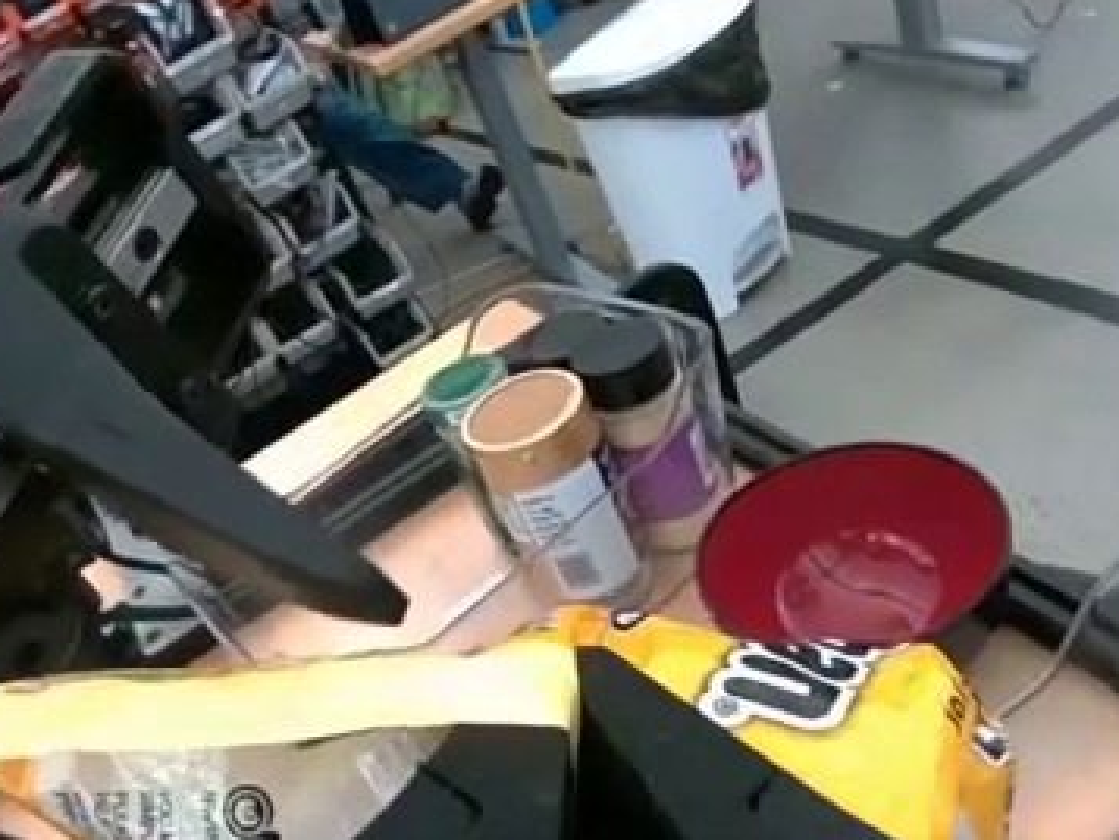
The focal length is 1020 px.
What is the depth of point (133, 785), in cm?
10.1
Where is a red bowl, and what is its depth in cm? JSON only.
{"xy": [857, 546], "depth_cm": 41.3}
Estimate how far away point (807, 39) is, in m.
3.19
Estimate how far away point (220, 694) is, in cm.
10.4
